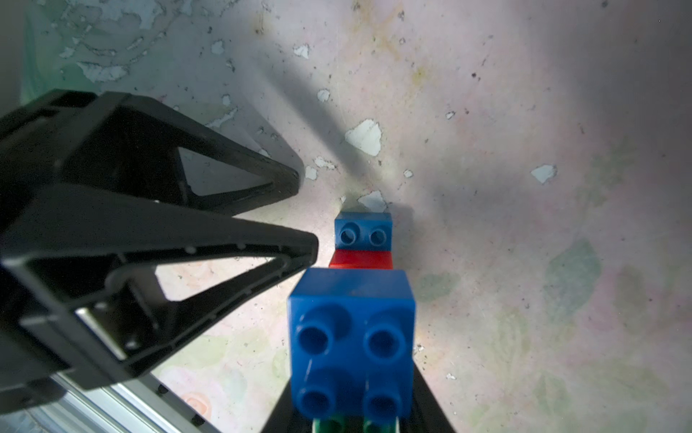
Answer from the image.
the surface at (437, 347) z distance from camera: 169 mm
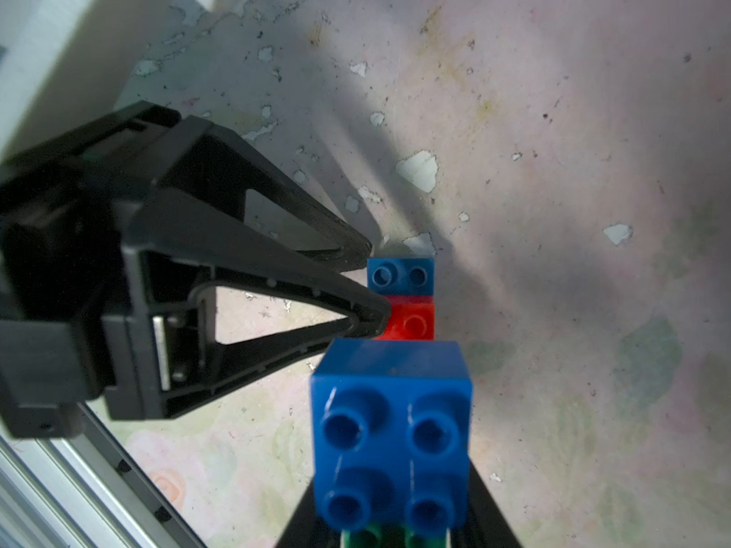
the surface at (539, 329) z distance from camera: 156 mm
